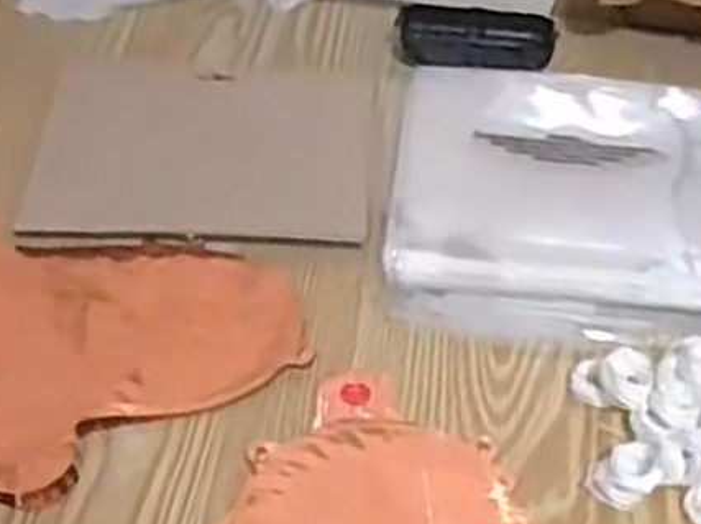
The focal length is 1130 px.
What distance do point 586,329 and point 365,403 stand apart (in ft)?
0.436

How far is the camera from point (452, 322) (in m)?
0.608

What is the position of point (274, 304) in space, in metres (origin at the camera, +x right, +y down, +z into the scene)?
(-0.040, 0.023, 0.614)

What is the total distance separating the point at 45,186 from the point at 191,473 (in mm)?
229

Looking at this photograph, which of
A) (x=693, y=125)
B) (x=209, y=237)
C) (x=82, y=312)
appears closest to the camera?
(x=82, y=312)

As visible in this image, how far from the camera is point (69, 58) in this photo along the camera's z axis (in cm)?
78.6

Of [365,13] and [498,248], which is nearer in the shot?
[498,248]

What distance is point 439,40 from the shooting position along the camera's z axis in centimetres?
79.3

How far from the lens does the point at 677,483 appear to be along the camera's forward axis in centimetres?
51.9

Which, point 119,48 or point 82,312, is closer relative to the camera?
point 82,312

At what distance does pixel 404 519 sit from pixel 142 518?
0.118 metres

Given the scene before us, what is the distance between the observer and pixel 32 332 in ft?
1.930

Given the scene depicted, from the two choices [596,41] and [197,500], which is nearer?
[197,500]

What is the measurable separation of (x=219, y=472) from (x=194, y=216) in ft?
0.620

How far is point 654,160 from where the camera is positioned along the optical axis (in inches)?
27.63

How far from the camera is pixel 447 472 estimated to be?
1.754ft

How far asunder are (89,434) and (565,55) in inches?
18.66

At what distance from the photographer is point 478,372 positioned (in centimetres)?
58.4

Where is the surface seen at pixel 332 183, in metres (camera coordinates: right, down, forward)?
(-0.011, -0.048, 0.695)

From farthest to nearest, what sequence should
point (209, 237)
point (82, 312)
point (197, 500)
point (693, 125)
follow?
1. point (693, 125)
2. point (209, 237)
3. point (82, 312)
4. point (197, 500)

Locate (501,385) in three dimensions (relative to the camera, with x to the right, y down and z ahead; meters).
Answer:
(0.078, 0.063, 0.578)

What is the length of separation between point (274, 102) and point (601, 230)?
24.0 centimetres

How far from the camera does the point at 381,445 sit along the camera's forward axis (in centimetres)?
54.4
